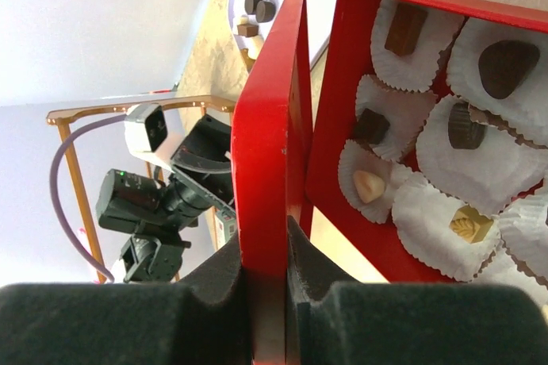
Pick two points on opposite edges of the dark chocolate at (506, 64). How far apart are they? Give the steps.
Real size ≈ 3.1 cm
Edge pixels: (488, 46), (523, 80)
Size in the image = √((523 − 488)² + (80 − 46)²) = 49 px
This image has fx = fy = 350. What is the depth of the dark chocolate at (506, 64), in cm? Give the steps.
Distance = focal length × real size ÷ size in the image = 350 × 3.1 ÷ 49 = 22.1 cm
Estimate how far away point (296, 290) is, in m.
0.07
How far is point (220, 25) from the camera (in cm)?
63.5
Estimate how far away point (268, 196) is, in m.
0.08
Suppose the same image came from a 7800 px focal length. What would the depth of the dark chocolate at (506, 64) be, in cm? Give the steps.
Distance = focal length × real size ÷ size in the image = 7800 × 3.1 ÷ 49 = 493.5 cm
